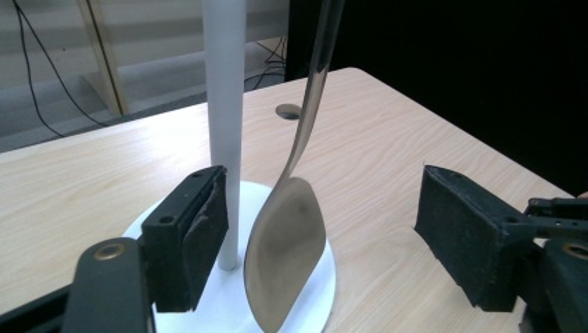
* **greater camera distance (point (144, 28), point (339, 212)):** point (144, 28)
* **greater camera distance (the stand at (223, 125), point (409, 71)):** point (409, 71)
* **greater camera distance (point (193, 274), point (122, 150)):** point (122, 150)
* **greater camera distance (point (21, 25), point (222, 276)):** point (21, 25)
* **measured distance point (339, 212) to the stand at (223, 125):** 230 millimeters
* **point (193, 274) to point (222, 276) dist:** 216 millimeters
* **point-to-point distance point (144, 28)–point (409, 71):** 1104 millimeters
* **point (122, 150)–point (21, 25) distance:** 1019 millimeters
